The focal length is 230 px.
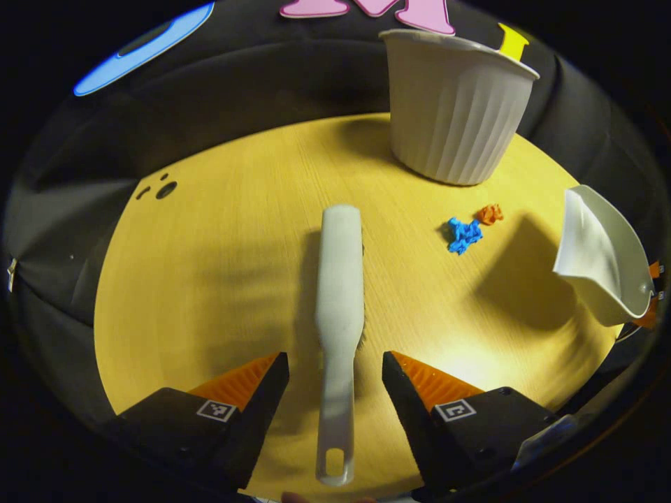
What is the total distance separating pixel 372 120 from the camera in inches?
15.88

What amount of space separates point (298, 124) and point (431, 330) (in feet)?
1.591

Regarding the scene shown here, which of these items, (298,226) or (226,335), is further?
(298,226)

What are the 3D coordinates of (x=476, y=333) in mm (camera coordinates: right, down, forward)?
(135, 88, 170)

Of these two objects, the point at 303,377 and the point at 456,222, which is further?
the point at 456,222

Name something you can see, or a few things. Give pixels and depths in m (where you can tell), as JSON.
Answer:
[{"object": "wooden desktop", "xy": [219, 279], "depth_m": 0.222}, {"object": "white small broom", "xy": [339, 300]}, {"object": "orange scrap", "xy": [490, 213], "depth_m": 0.236}, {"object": "blue paper scrap", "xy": [463, 234], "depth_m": 0.221}, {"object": "held dustpan", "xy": [600, 262]}, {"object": "white ribbed garbage bin", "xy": [457, 112], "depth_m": 0.174}]

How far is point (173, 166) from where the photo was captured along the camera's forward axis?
377 millimetres

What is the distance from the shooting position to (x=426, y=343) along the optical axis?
17.2 cm

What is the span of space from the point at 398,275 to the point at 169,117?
0.495 metres

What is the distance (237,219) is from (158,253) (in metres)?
0.139

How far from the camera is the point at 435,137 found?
0.221 m

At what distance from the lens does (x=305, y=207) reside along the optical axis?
272mm

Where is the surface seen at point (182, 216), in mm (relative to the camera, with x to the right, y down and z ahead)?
(-239, -64, 286)

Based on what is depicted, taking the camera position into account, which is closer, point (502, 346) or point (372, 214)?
point (502, 346)

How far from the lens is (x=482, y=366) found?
14.9cm

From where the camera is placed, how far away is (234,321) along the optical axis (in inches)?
7.68

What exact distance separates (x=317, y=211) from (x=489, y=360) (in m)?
0.267

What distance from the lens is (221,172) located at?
0.336m
